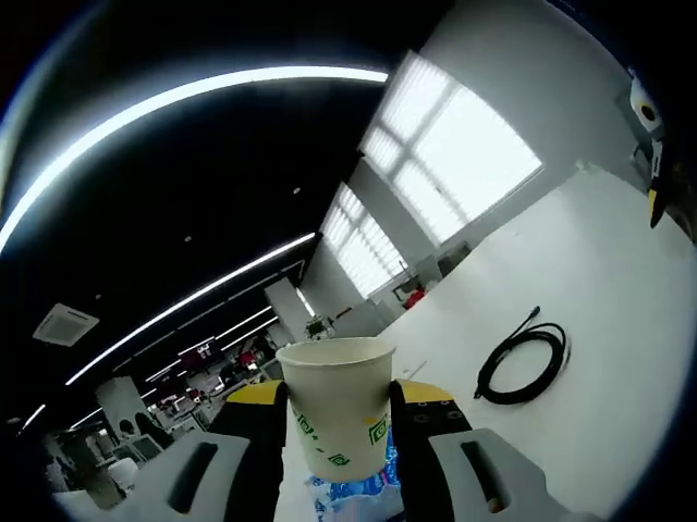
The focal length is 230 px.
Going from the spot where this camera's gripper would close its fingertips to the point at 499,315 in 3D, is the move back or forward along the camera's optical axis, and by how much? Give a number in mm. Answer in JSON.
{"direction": "forward", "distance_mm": 262}

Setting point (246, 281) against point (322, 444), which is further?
point (246, 281)

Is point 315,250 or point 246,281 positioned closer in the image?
point 246,281

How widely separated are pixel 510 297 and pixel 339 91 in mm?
2633

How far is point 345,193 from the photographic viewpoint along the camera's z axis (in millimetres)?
3903

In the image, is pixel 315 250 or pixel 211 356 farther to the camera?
pixel 315 250

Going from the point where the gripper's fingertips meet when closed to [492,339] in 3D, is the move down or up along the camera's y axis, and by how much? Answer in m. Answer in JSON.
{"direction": "down", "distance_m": 0.059}

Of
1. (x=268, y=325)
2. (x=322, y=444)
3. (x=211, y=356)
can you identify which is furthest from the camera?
(x=268, y=325)

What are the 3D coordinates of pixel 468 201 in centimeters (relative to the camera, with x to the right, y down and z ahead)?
(134.1, -79.9, 210.7)

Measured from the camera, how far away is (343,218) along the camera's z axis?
432.9 cm

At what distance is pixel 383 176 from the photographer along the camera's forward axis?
2.943m

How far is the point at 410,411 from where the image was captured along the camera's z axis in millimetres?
74

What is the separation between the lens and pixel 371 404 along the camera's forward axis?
3.79 inches

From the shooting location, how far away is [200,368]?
251.8cm

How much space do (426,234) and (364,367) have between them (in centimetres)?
299.3

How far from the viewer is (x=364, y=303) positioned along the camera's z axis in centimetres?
243.8

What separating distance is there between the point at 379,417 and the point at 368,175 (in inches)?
135.79

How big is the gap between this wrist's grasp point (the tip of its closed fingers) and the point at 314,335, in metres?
3.635

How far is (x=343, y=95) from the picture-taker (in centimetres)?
202.4

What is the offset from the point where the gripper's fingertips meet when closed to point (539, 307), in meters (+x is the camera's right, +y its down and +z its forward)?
(0.328, 0.000, 0.152)

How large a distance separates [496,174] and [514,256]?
163.2cm

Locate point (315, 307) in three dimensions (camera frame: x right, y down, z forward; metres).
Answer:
(-0.890, 0.986, 7.355)

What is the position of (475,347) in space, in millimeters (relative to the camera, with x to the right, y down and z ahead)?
(239, 128, 355)

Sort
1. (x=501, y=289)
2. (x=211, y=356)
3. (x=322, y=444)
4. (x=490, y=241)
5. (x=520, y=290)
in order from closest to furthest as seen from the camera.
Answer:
(x=322, y=444) → (x=520, y=290) → (x=501, y=289) → (x=490, y=241) → (x=211, y=356)

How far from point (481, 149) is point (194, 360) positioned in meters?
4.158

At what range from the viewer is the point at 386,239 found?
3653mm

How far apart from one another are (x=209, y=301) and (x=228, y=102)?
4.370 m
